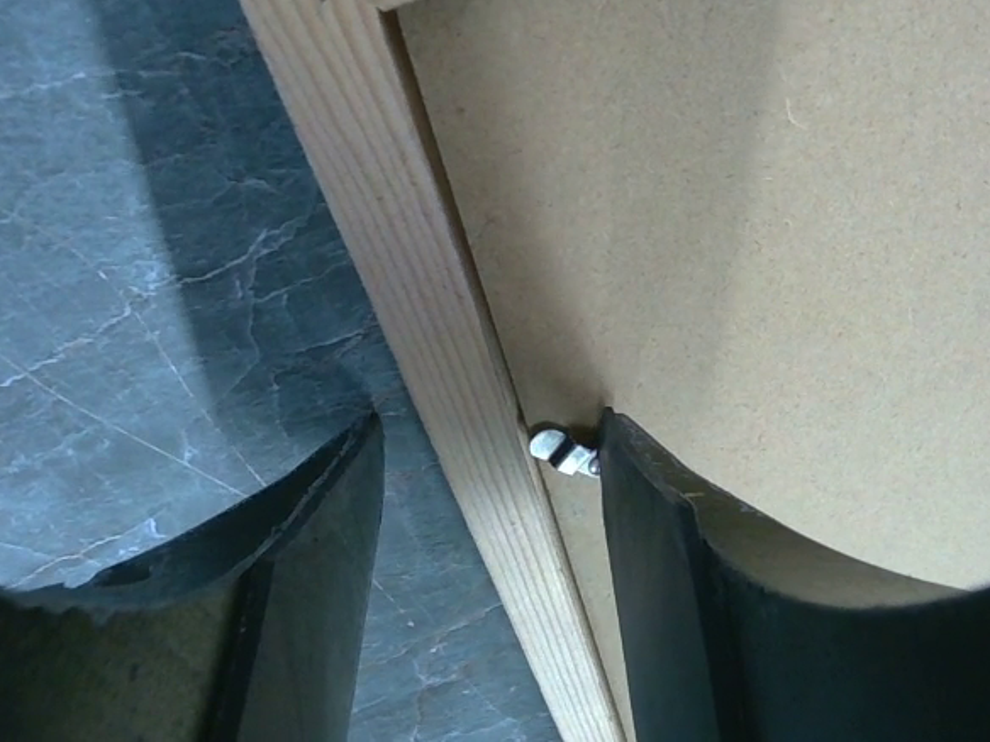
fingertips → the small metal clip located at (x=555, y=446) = 0.7in
